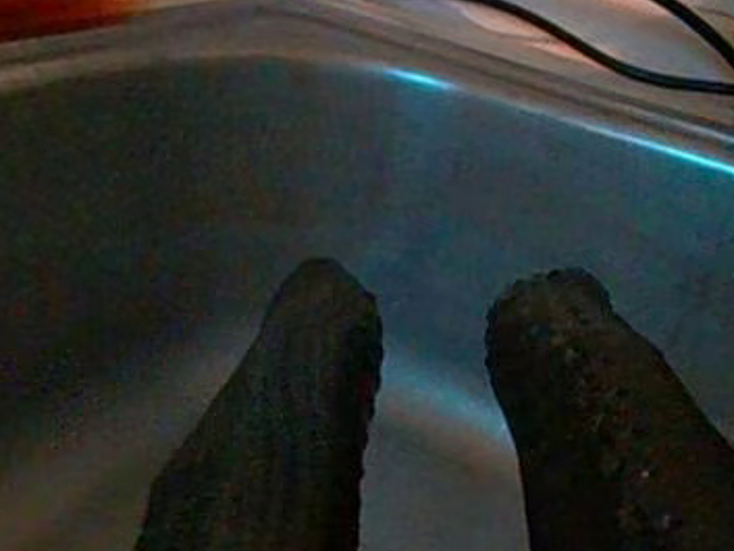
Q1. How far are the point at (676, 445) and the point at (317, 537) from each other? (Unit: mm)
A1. approximately 30 millimetres

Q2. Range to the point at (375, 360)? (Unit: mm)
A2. approximately 93 millimetres

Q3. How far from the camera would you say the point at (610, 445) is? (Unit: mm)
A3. approximately 69 millimetres

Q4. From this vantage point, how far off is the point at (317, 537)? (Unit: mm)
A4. approximately 61 millimetres

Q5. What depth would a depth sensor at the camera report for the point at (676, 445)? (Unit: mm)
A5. approximately 67 millimetres

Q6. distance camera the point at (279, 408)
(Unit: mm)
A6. approximately 70 millimetres

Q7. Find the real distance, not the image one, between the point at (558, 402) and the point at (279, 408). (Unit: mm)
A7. approximately 27 millimetres

